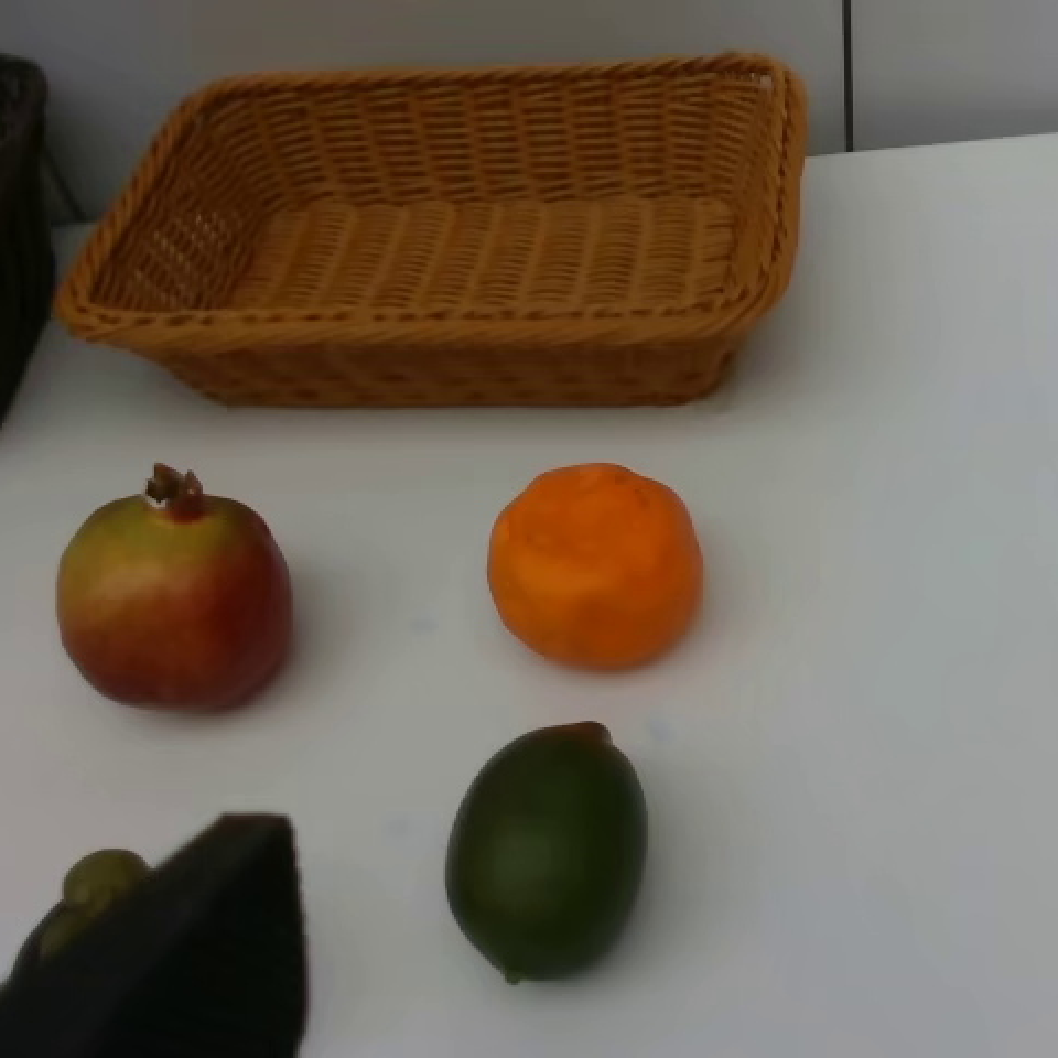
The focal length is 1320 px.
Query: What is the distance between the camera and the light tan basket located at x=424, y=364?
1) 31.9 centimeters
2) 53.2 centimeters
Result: 2)
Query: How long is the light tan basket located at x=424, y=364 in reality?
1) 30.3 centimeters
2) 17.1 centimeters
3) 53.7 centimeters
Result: 1)
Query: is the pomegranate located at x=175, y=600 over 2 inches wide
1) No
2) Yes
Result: 2)
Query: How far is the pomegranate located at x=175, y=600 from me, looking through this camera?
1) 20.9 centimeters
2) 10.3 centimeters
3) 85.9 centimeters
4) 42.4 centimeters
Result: 4)
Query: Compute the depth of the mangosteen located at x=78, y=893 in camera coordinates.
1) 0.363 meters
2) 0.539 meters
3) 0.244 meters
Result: 1)
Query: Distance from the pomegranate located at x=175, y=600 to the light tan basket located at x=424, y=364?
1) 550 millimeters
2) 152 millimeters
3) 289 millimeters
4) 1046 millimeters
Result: 2)
